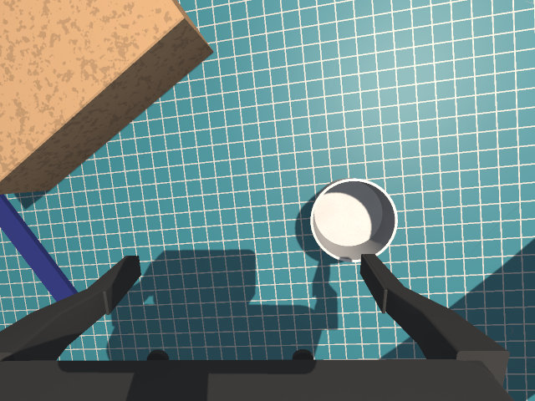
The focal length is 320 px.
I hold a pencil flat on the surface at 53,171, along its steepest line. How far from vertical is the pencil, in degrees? Approximately 0 degrees
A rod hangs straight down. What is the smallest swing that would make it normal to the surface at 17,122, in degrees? Approximately 0 degrees
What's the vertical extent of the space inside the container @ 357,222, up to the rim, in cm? Approximately 2.8 cm
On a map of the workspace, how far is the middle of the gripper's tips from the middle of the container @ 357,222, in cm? Approximately 5.1 cm
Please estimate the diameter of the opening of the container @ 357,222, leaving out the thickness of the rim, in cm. Approximately 4.2 cm
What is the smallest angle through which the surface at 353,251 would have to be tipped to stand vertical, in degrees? Approximately 2 degrees
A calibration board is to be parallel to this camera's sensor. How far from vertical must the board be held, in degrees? Approximately 80 degrees
